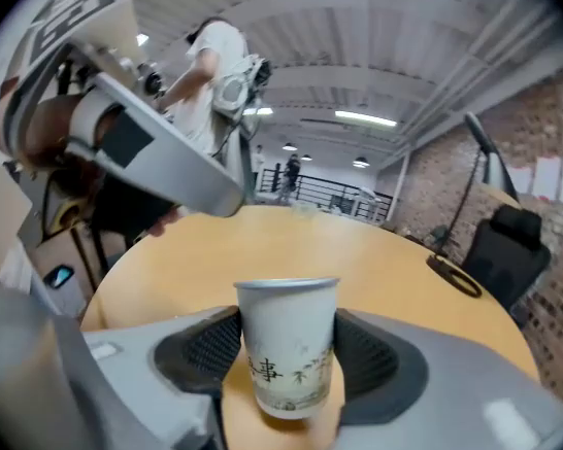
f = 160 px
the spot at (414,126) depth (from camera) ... 242 centimetres.
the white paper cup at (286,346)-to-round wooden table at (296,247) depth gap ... 30 centimetres.
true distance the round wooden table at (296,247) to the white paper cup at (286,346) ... 30 centimetres.
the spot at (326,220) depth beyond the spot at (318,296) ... 60 centimetres.
